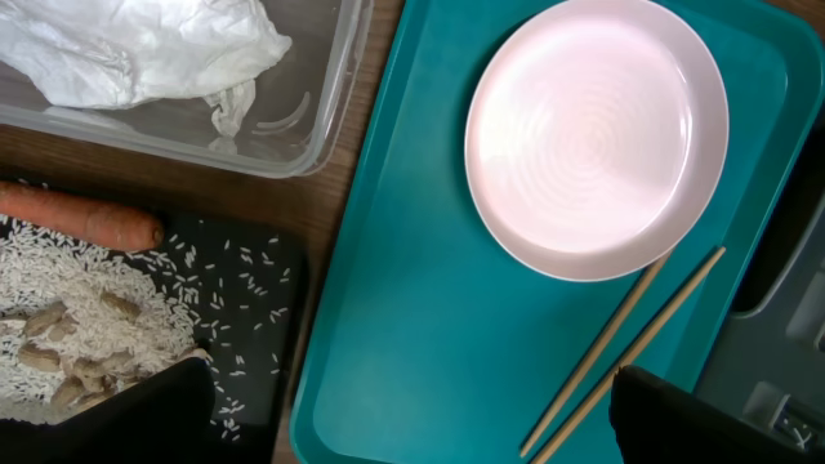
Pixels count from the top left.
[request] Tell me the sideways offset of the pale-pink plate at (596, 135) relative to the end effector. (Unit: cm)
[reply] Right 12.8 centimetres.
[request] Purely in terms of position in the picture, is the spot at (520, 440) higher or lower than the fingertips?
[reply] Lower.
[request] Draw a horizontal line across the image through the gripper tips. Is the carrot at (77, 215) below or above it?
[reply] Above.
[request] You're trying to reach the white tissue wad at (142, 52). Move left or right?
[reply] Left.
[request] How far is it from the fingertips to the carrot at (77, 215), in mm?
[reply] 249 millimetres.
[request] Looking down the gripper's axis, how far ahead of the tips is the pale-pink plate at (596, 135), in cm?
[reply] 22.2 centimetres.
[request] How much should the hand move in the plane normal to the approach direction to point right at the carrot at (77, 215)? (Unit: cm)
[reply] Left 19.6 centimetres and down 2.5 centimetres.
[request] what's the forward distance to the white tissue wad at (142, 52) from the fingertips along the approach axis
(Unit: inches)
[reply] 6.6 inches.
